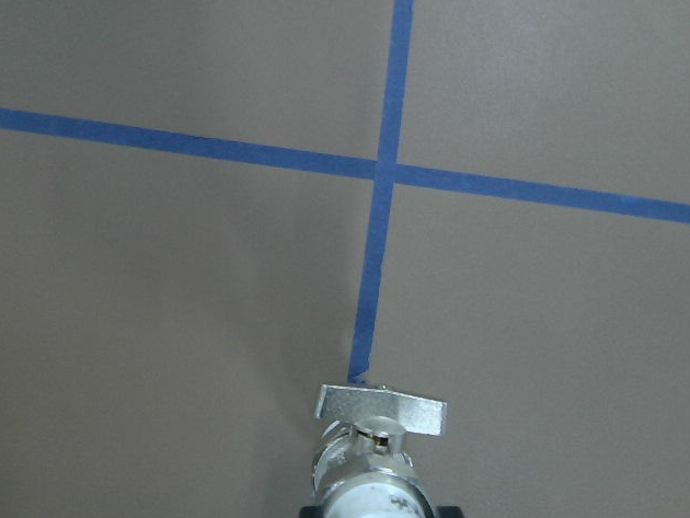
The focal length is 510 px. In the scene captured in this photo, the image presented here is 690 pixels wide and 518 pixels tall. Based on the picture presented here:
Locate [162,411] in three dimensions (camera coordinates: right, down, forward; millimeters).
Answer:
(-91, 76, 254)

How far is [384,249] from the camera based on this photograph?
260mm

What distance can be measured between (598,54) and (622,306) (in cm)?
13.2

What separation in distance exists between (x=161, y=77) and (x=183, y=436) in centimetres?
18.1

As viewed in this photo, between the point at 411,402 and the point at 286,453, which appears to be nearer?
the point at 411,402

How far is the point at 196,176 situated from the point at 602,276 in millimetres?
215

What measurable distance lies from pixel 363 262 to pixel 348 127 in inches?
2.72

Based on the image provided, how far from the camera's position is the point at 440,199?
0.857ft

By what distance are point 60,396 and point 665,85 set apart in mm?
349

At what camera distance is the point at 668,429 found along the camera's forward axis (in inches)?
10.41

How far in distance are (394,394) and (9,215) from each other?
208mm

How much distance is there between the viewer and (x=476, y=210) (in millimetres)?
262

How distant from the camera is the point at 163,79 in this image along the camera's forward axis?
10.09 inches

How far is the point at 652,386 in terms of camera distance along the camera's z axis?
0.26m

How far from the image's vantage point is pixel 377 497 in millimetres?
167

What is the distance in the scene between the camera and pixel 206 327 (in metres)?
0.26

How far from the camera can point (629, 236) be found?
0.27 meters

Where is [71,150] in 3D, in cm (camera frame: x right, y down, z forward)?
(-13.7, -5.4, 25.4)

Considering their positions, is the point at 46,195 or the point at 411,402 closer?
the point at 411,402

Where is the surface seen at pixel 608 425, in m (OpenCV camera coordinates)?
(0.137, 0.087, 0.263)
